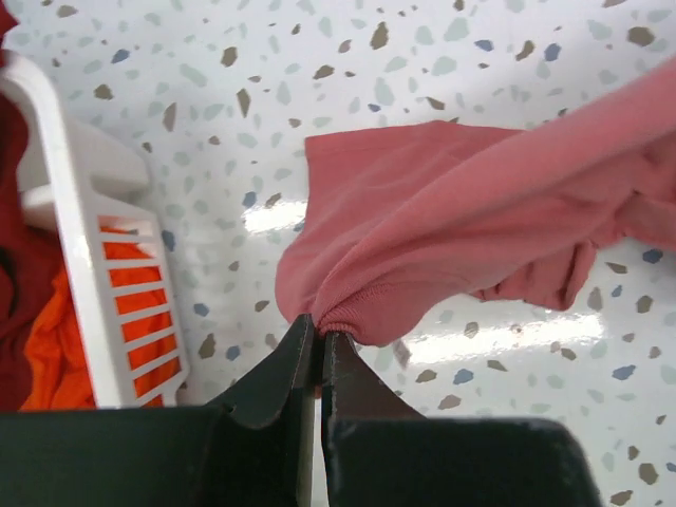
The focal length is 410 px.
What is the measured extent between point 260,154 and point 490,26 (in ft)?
0.760

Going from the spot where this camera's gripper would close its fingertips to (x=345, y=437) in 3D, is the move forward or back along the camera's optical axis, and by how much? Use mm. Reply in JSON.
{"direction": "back", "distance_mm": 115}

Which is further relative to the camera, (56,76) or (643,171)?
(56,76)

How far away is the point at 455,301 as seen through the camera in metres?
0.363

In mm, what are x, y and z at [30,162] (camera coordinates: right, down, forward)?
(-223, -67, 288)

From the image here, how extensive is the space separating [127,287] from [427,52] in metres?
0.321

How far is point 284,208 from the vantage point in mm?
379

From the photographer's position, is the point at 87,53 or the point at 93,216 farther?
the point at 87,53

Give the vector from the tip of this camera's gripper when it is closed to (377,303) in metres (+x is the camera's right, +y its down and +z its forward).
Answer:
(0.021, -0.007, 0.008)

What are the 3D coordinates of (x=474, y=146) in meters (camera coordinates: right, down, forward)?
(0.109, -0.093, 0.344)

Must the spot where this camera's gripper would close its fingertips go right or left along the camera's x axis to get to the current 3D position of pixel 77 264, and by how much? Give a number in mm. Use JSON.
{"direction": "left", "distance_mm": 152}

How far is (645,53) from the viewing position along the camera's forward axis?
341mm

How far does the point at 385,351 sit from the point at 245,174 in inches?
8.13

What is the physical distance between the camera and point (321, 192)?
36.7 centimetres

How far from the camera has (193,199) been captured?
389mm

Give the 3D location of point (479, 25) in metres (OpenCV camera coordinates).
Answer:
(0.117, -0.201, 0.355)

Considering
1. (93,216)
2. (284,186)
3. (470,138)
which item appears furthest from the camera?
(284,186)

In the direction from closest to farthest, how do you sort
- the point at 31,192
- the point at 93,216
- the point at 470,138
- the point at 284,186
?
the point at 93,216 → the point at 31,192 → the point at 470,138 → the point at 284,186

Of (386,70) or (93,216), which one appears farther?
(386,70)

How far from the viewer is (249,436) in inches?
1.68

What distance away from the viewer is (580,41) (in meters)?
0.346

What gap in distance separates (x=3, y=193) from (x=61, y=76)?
0.612 ft

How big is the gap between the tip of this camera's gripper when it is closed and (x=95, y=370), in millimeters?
177

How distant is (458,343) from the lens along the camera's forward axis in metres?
0.364

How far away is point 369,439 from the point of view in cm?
3.2

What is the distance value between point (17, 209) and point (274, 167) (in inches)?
7.71

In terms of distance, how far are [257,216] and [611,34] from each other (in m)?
0.343
